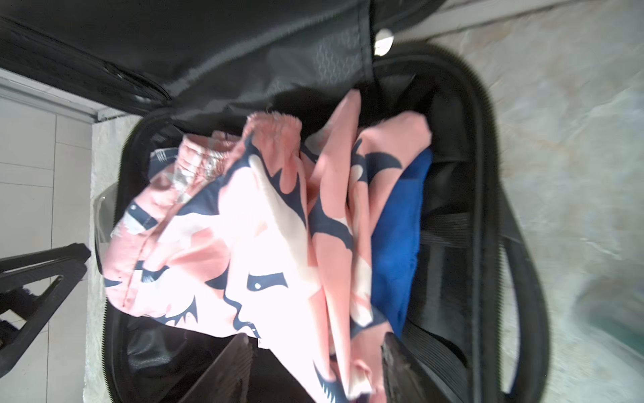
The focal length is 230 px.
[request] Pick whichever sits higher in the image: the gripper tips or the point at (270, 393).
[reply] the gripper tips
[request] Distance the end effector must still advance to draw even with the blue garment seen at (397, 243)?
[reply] 6.2 centimetres
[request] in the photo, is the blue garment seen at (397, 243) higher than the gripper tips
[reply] yes
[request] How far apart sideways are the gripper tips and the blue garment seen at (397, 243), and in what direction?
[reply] right 5.8 centimetres
